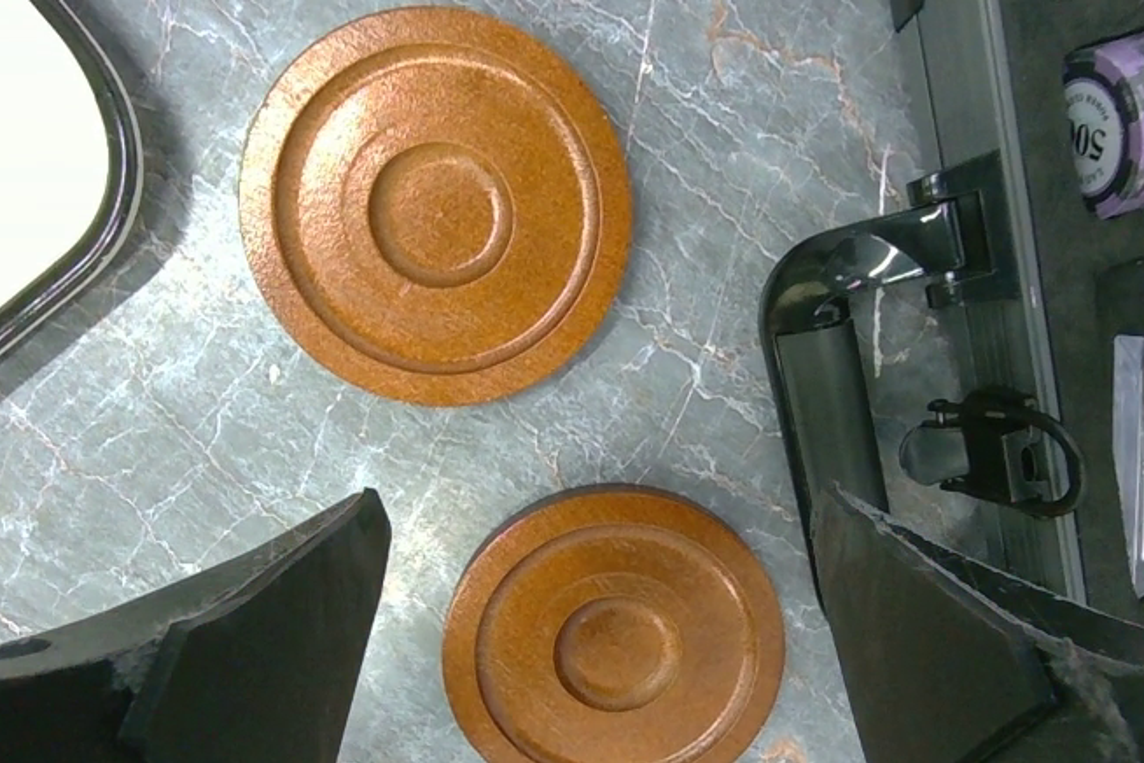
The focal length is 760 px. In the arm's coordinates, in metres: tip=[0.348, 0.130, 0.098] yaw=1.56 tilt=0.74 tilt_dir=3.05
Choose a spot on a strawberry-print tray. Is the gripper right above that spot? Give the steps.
Strawberry-print tray: pixel (6, 147)
Spot straight below the gripper: (579, 434)
Error right in the image ≈ -0.160 m
Error up in the image ≈ 0.083 m
Image right, in the arm's axes = (cos(yaw), sin(yaw)) = (cos(1.56), sin(1.56)) = (0.011, 1.000)
Image up, in the arm's axes = (-sin(yaw), cos(yaw)) = (-1.000, 0.011)
Move = error right · image right + error up · image up = -0.160 · (0.011, 1.000) + 0.083 · (-1.000, 0.011) = (-0.085, -0.159) m
Goal = tip + move = (0.348, 0.130) + (-0.085, -0.159) = (0.263, -0.029) m
Length of the move = √((-0.085)² + (-0.159)²) = 0.180 m
Lined up (within 0.02 m)? 0.180 ≥ 0.02, so no
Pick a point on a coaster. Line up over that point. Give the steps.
Coaster: pixel (613, 660)
Spot straight below the gripper: (579, 434)
Error right in the image ≈ 0.011 m
Error up in the image ≈ -0.074 m
Image right, in the arm's axes = (cos(yaw), sin(yaw)) = (cos(1.56), sin(1.56)) = (0.011, 1.000)
Image up, in the arm's axes = (-sin(yaw), cos(yaw)) = (-1.000, 0.011)
Move = error right · image right + error up · image up = 0.011 · (0.011, 1.000) + (-0.074) · (-1.000, 0.011) = (0.074, 0.010) m
Goal = tip + move = (0.348, 0.130) + (0.074, 0.010) = (0.422, 0.140) m
Length of the move = √(0.074² + 0.010²) = 0.075 m
Lined up before moving (within 0.02 m)? 0.075 ≥ 0.02, so no
